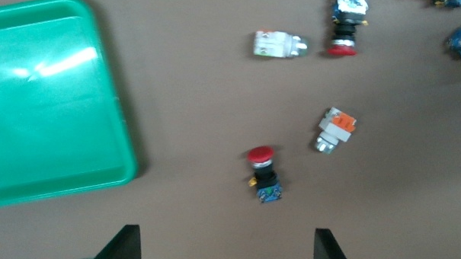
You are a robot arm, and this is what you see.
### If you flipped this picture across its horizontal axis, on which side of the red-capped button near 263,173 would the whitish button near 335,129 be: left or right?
right

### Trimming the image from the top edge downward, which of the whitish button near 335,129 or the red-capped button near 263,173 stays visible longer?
the red-capped button

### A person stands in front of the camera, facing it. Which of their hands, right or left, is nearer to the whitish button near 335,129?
left

